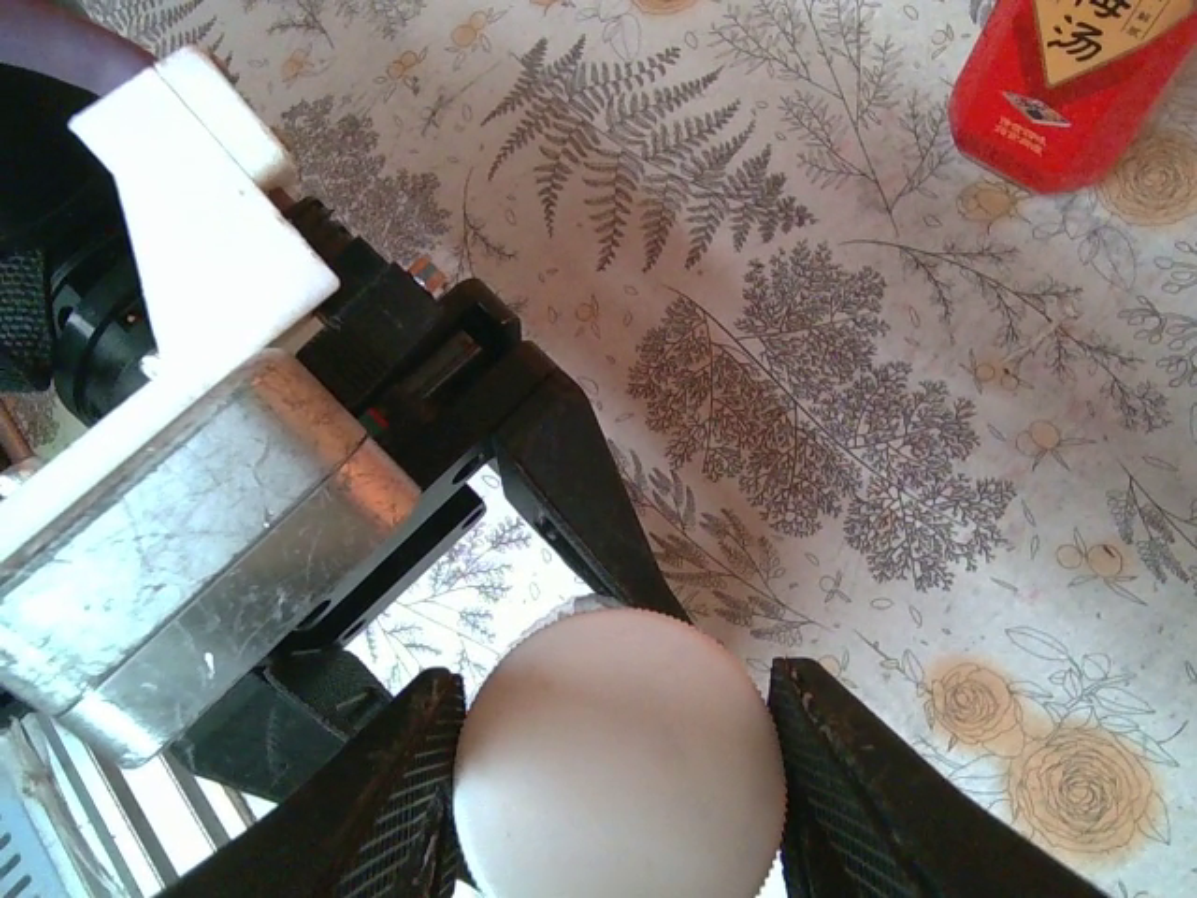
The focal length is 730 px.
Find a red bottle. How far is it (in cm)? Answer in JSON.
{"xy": [1074, 85], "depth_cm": 21.8}
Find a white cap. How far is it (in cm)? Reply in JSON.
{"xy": [614, 756], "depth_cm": 8.3}
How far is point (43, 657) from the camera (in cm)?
6.7
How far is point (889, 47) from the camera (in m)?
0.295
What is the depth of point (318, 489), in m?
0.074
